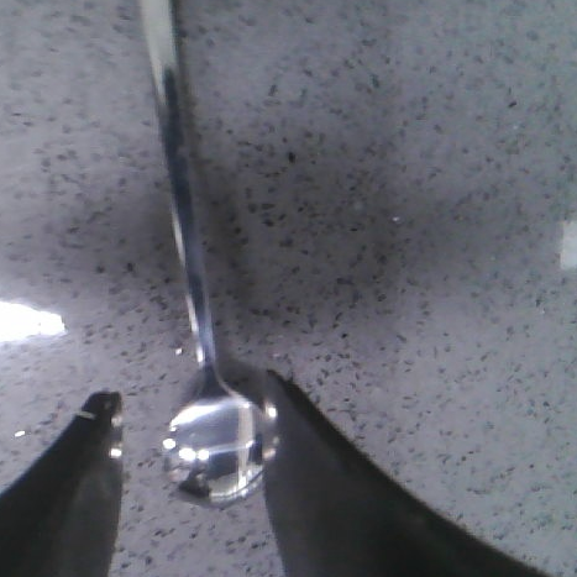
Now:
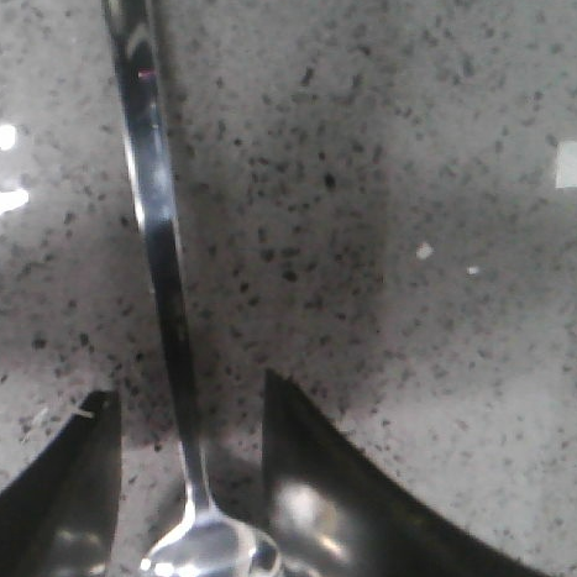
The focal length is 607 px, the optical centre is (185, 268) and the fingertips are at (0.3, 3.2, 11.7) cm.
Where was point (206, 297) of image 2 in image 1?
[212, 237]
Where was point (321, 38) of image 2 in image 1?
[280, 66]
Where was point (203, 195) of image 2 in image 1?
[208, 167]
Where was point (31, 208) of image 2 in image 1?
[98, 175]
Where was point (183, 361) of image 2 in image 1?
[197, 290]
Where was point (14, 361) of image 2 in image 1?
[83, 282]
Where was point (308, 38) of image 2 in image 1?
[272, 66]
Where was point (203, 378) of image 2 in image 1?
[210, 299]
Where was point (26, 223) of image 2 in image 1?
[95, 185]
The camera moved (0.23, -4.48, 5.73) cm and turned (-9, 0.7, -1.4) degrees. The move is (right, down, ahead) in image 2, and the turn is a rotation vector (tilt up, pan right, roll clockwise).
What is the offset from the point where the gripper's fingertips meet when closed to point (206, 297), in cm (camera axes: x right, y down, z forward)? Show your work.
Match in image 1: (212, 237)
Lens distortion: small
Corrected for the turn = (212, 237) rotated by (9, -0.7, 1.4) degrees = (207, 140)
Shift in y = 140 − 297 = -157 px
Pixels from centre = 140 − 268 = -128 px
Depth = (focal length × move down − pixels from centre × move ahead) / shift = (607 × (-4.48) − (-128) × 5.73) / (-157) = (-2719.36 − (-733.44)) / (-157) = -1985.92 / (-157) = 12.6 cm
Right of the camera = (x − centre x) × depth / focal length = (206 − 185) × 12.6 / 607 = 0.4 cm
Down from the camera = (y − centre y) × depth / focal length = (297 − 268) × 12.6 / 607 = 0.6 cm
From the fingertips = (right, down, depth) − fingertips = (0.4, 0.6, 12.6) − (0.3, 3.2, 11.7) = (0.1, -2.6, 0.9) cm
Is that point where the fingertips would close? no
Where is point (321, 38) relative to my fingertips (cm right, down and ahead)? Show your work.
Match in image 1: (280, 66)
Lens distortion: small
Corrected for the turn = (280, 66) rotated by (9, -0.7, 1.4) degrees = (285, -44)
Shift in y = -44 − 38 = -82 px
Pixels from centre = -44 − 268 = -312 px
Depth = (focal length × move down − pixels from centre × move ahead) / shift = (607 × (-4.48) − (-312) × 5.73) / (-82) = (-2719.36 − (-1787.76)) / (-82) = -931.6 / (-82) = 11.4 cm
Right of the camera = (x − centre x) × depth / focal length = (321 − 185) × 11.4 / 607 = 2.6 cm
Down from the camera = (y − centre y) × depth / focal length = (38 − 268) × 11.4 / 607 = -4.3 cm
From the fingertips = (right, down, depth) − fingertips = (2.6, -4.3, 11.4) − (0.3, 3.2, 11.7) = (2.3, -7.5, -0.3) cm
Is that point where the fingertips would close? no
